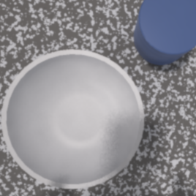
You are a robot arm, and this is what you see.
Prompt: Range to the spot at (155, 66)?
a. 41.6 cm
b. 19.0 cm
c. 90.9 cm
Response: b

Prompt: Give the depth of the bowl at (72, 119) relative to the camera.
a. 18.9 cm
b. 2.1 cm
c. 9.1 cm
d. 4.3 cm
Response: a

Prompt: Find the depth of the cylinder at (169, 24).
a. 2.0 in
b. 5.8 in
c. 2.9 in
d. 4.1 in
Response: b

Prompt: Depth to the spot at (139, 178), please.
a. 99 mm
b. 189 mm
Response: b

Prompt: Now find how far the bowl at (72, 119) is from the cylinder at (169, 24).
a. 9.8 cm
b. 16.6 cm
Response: a

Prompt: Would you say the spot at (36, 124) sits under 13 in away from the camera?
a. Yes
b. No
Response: a

